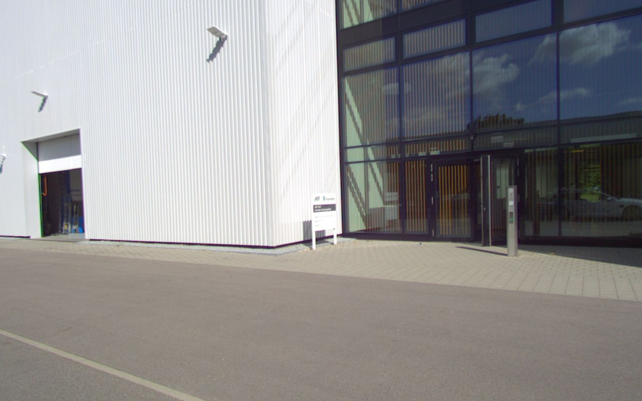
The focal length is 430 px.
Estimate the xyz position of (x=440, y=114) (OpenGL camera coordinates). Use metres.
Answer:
(3.48, 2.44, -12.92)

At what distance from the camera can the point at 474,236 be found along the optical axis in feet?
46.7

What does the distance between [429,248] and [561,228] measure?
3300 millimetres

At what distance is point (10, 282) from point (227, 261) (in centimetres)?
460

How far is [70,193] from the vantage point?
22.4m

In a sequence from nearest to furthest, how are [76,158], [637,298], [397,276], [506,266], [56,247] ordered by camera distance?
1. [637,298]
2. [397,276]
3. [506,266]
4. [56,247]
5. [76,158]

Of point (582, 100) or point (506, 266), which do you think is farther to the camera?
point (582, 100)

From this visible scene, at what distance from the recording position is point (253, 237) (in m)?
11.8

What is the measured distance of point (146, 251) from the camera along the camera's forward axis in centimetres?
1279

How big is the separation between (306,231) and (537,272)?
663cm

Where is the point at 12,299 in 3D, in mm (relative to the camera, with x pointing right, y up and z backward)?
(-5326, -1656, -7076)

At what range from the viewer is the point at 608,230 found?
428 inches

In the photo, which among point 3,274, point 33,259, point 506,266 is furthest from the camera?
point 33,259

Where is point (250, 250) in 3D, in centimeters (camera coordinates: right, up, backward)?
(-193, -134, -1164)

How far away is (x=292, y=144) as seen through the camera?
12.2m

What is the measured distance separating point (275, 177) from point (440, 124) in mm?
5175

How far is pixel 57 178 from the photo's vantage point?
22.8 meters

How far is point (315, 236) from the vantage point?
11.7 metres

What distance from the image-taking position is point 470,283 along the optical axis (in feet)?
22.8

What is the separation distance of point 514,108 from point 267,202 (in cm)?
705

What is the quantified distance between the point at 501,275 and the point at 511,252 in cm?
244

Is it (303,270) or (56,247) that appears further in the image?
(56,247)

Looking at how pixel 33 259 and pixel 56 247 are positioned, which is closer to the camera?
pixel 33 259
